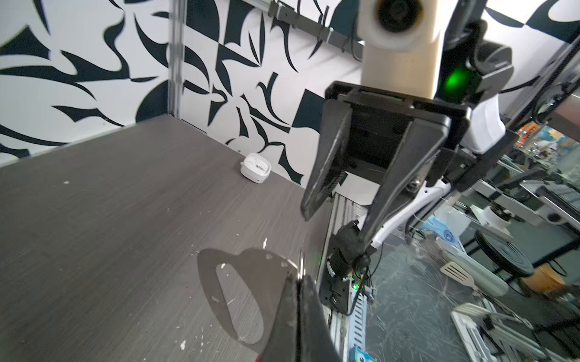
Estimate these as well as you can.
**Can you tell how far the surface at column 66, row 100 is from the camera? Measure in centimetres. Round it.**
The camera is 51 centimetres from the surface at column 66, row 100.

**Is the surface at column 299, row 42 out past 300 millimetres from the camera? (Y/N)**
Y

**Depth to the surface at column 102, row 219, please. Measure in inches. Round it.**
The depth is 17 inches.

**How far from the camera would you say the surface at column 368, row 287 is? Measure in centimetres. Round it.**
I'd estimate 52 centimetres.

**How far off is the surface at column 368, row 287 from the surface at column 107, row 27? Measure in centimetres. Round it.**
Around 93 centimetres, point to point.

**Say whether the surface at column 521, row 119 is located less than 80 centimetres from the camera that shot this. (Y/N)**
Y

